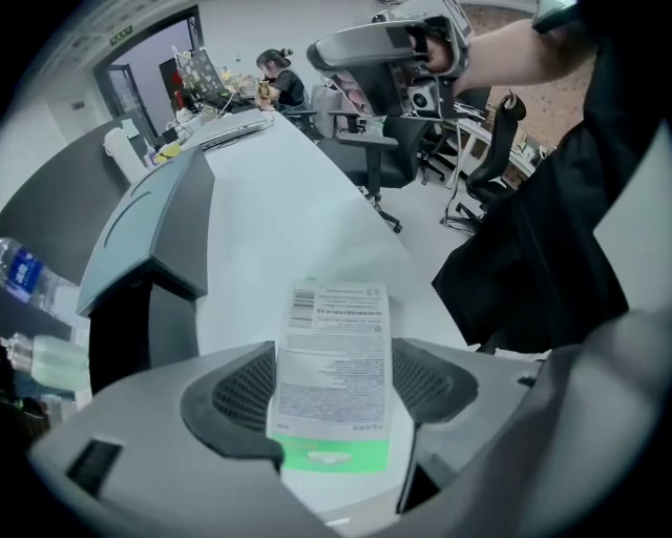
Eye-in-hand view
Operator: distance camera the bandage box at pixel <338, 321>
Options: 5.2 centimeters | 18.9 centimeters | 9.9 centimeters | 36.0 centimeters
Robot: 9.9 centimeters
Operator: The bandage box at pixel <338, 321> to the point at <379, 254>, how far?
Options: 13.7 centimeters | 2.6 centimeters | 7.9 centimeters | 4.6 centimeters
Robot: 7.9 centimeters
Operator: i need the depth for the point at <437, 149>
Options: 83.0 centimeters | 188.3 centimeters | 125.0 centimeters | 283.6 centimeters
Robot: 125.0 centimeters
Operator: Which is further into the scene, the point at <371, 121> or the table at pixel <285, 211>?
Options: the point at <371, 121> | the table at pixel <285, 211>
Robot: the point at <371, 121>
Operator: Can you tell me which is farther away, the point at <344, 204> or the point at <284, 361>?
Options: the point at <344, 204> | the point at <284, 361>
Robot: the point at <344, 204>
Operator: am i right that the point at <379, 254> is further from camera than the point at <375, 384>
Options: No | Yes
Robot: Yes
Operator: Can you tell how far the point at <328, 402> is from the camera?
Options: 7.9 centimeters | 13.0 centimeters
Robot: 7.9 centimeters
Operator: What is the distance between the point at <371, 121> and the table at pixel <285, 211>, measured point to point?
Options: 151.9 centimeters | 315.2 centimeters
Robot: 315.2 centimeters
